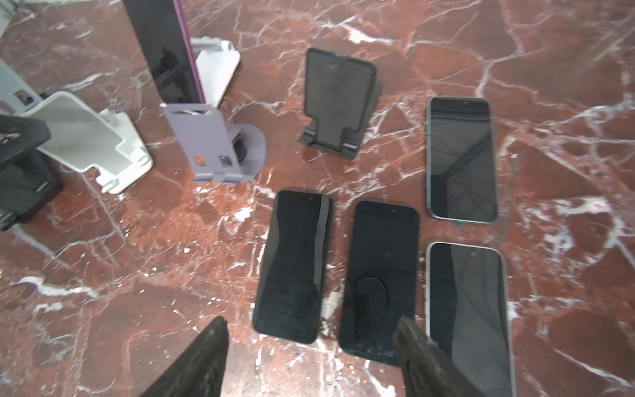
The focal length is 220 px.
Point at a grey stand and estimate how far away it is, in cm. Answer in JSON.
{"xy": [226, 153], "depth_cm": 23.8}
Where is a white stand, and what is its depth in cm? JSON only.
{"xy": [93, 139], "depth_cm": 25.8}
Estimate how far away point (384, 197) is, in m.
0.262
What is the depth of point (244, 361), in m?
0.230
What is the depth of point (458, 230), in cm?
24.4
